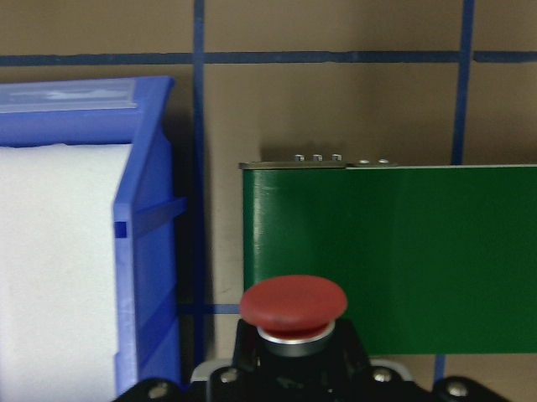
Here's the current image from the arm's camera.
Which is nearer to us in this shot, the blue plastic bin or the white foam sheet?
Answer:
Weighing the blue plastic bin against the white foam sheet for camera distance, the nearer is the blue plastic bin.
